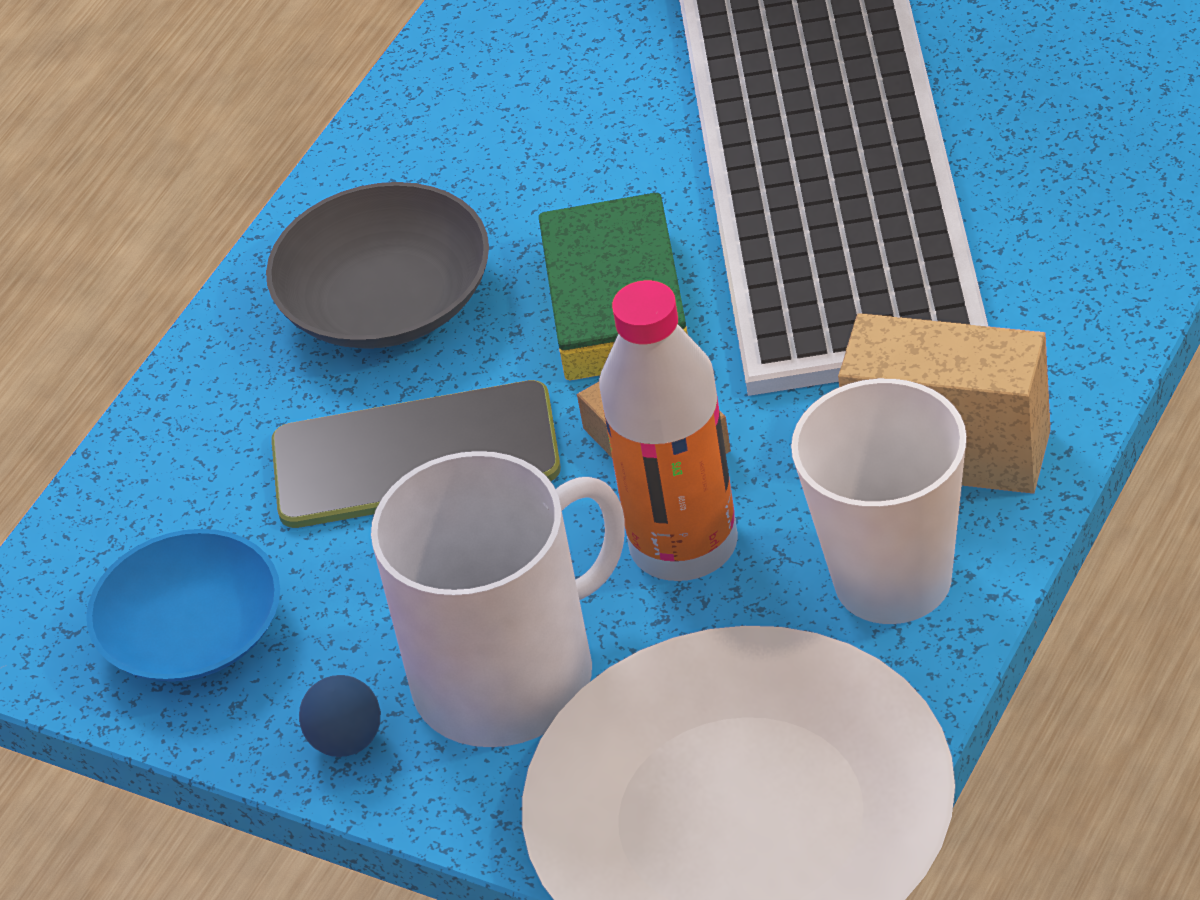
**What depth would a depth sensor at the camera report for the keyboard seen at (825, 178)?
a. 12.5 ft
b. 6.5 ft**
b

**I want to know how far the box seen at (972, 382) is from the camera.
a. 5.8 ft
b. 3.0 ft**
a

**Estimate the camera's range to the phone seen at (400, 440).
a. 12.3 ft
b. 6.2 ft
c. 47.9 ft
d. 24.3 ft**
b

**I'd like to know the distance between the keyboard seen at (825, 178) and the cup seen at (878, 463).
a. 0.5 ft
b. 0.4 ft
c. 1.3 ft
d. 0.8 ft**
d

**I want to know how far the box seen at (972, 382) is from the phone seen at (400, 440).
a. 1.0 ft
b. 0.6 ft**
a

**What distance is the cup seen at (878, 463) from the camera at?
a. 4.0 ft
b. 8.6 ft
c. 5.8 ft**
c

